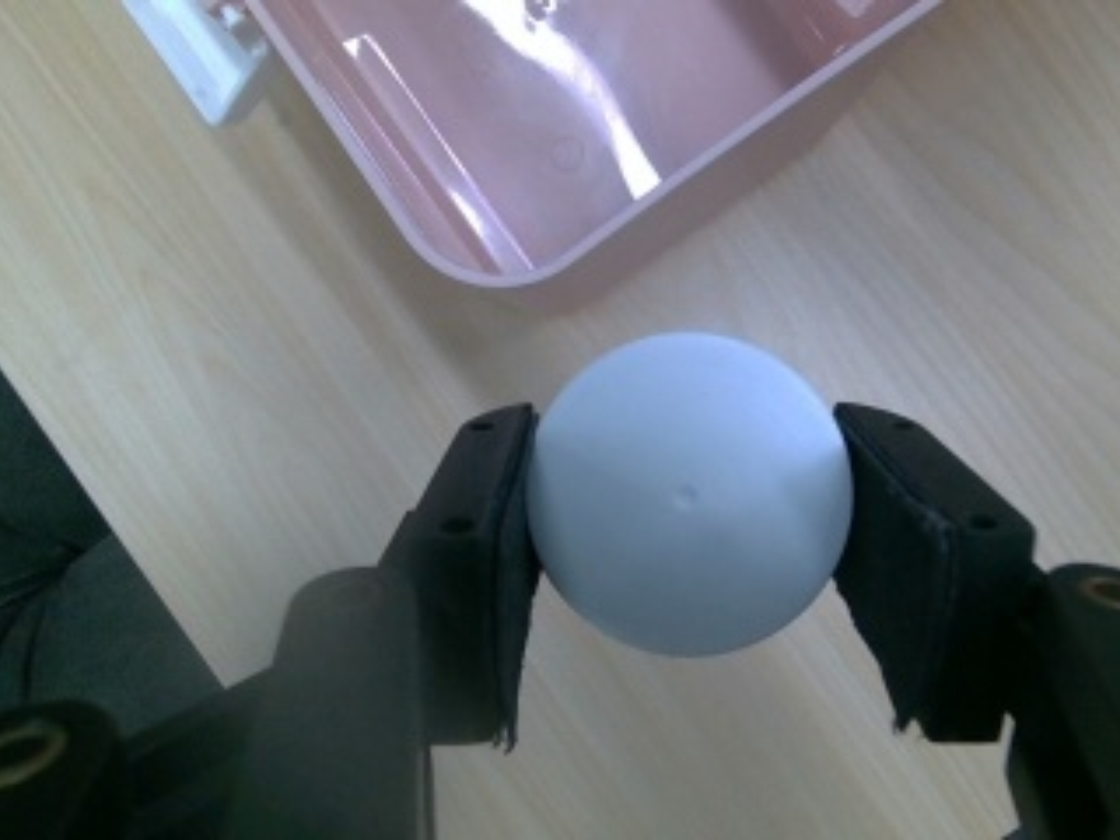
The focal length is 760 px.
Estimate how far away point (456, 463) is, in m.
0.088
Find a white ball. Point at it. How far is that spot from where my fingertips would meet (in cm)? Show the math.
Where the fingertips would meet: pixel (674, 463), depth ≈ 11.2 cm
White ball: pixel (691, 481), depth ≈ 8.3 cm
Forward = object depth - fingertip depth = 8.3 - 11.2 = -2.9 cm
Right of the fingertips ≈ -0.1 cm
Down from the fingertips ≈ 0.0 cm
Straight-line distance = sqrt(forward^2 + right^2 + down^2) = sqrt((-2.9)^2 + (-0.1)^2 + 0.0^2) = 2.9 cm
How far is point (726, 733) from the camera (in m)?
0.306
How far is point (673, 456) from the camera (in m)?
0.084
